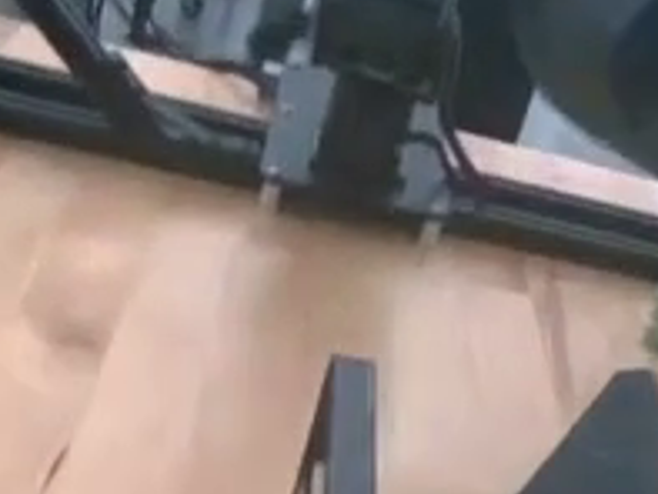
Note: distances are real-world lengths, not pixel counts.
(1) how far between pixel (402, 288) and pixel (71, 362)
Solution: Estimated: 213 millimetres.
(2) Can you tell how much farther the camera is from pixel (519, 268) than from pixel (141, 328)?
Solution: Pixel (519, 268) sits 160 millimetres further back.
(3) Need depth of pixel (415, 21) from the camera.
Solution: Maybe 683 millimetres.
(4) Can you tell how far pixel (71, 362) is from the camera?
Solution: Depth: 546 millimetres.
